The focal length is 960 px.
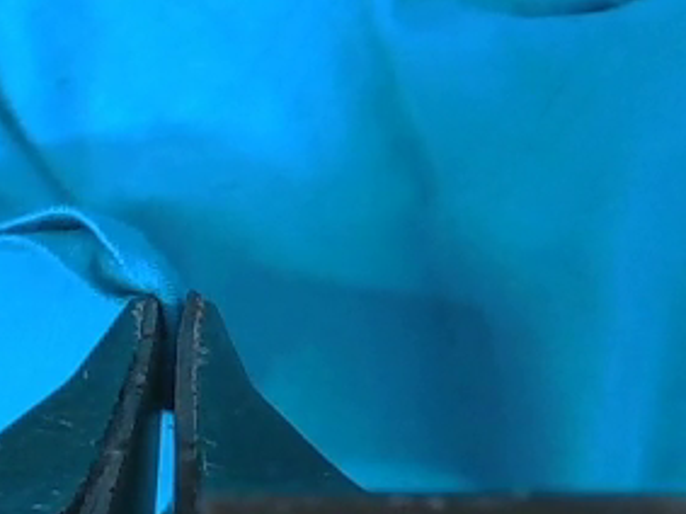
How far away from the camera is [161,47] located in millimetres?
159

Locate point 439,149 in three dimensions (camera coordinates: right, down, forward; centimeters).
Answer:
(1.5, -1.7, 15.2)

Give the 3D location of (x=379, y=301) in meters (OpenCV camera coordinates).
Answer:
(0.006, 0.008, 0.171)

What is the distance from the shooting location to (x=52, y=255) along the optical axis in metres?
0.166

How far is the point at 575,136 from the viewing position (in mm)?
150

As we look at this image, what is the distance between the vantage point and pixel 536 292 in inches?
6.25

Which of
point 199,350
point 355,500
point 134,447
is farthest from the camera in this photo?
point 199,350

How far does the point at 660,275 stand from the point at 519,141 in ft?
0.113

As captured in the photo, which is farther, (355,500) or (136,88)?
(136,88)

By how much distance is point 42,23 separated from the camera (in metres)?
0.156

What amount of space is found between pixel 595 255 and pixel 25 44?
100 millimetres

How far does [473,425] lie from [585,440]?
0.061 feet

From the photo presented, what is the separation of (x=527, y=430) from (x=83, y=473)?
0.103m

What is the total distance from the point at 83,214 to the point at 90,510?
0.096 meters

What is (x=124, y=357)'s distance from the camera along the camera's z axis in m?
0.115

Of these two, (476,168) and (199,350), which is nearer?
(199,350)

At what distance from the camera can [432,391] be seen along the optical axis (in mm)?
174

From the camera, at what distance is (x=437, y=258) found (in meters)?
0.166

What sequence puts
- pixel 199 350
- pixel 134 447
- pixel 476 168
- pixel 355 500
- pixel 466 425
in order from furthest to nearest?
pixel 466 425
pixel 476 168
pixel 199 350
pixel 134 447
pixel 355 500

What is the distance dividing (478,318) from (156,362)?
67 mm

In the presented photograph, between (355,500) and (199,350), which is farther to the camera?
(199,350)

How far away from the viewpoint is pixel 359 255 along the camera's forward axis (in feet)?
0.556

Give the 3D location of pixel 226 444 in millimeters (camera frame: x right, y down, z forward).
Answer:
(-11, 17, 89)
